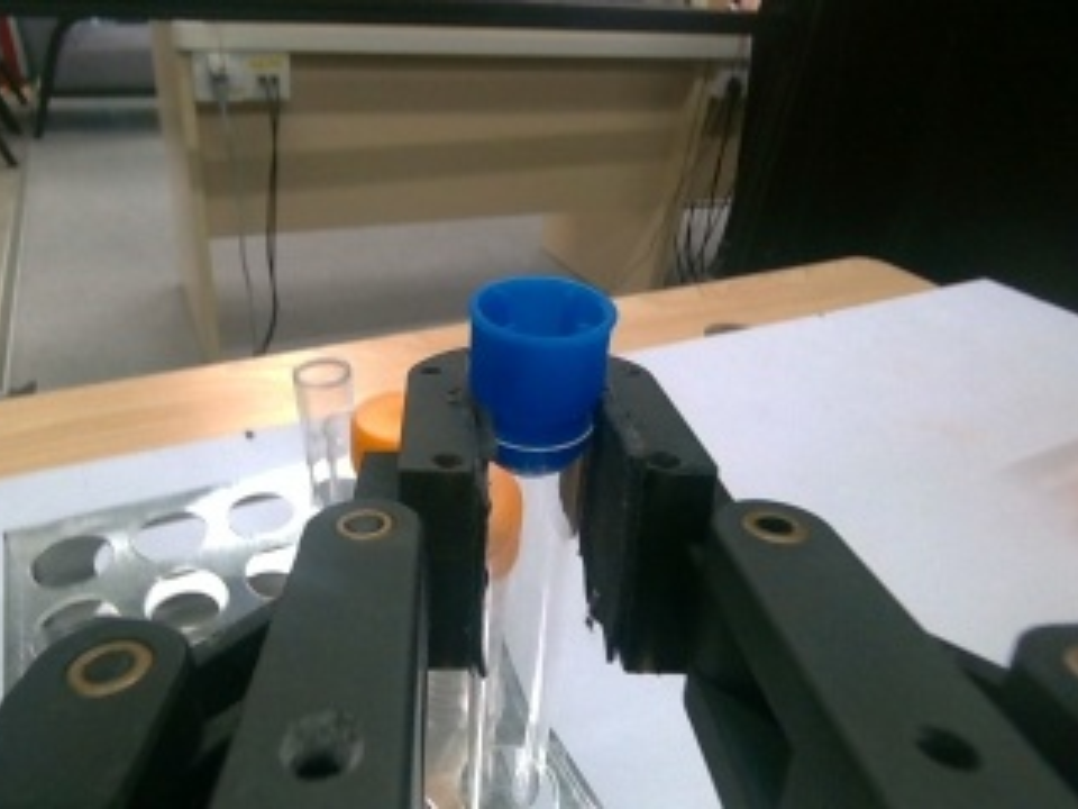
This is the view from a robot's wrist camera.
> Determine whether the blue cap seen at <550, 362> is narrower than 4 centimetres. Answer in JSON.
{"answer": true}
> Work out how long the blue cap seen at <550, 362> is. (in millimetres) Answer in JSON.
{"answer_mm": 28}
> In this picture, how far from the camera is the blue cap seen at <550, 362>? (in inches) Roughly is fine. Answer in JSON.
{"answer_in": 4}
